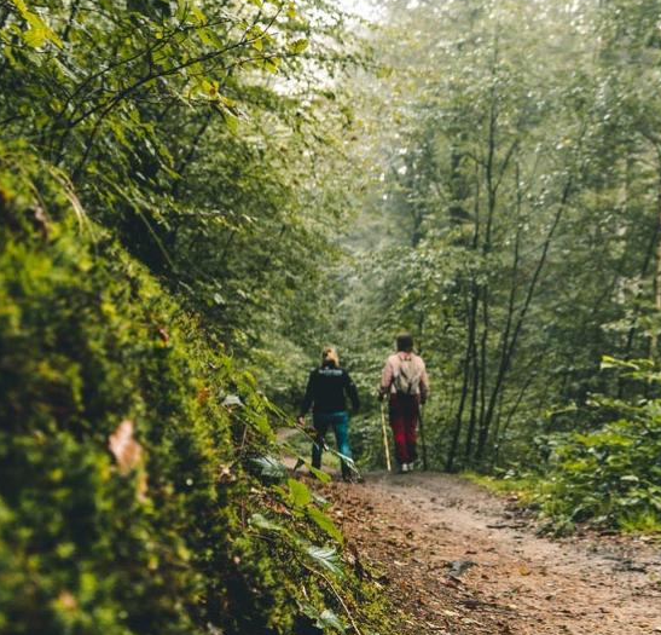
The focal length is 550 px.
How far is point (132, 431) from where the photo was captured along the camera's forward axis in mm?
1424

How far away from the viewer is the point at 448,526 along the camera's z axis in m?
6.98

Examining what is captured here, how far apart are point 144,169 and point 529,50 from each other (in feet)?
32.6

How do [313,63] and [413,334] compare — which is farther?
[413,334]

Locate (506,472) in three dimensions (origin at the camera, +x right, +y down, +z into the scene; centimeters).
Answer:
(348, 305, 1087)

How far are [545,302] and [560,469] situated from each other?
6.09 meters

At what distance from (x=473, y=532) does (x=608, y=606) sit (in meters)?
2.51

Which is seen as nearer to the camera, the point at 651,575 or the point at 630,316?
the point at 651,575

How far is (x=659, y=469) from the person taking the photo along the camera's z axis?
6.55 meters

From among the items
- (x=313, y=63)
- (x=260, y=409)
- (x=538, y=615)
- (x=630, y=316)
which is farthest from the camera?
(x=630, y=316)

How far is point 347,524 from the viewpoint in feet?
18.2

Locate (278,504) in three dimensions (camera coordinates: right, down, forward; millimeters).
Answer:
(-309, 1115, 3304)

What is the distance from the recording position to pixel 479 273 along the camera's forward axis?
41.4 ft

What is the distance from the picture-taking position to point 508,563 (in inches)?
216

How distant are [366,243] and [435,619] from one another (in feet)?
83.6

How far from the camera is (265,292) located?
8221 mm

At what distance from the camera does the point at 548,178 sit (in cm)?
1185

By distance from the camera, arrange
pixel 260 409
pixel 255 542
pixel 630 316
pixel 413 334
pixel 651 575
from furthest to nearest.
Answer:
pixel 413 334 > pixel 630 316 > pixel 651 575 > pixel 260 409 > pixel 255 542

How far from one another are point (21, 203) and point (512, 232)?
41.3ft

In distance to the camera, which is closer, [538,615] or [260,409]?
[260,409]

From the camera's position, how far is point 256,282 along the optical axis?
8448mm

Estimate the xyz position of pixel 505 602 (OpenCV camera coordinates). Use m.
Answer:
(1.37, 2.23, 4.33)

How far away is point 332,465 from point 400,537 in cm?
974
